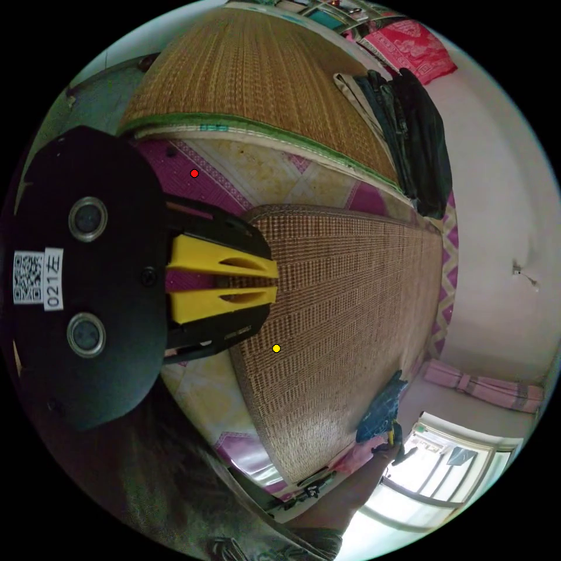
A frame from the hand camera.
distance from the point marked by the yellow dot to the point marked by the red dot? 23.6 cm
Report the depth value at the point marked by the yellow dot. 21.4 cm
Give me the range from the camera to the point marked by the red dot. 14.0 cm
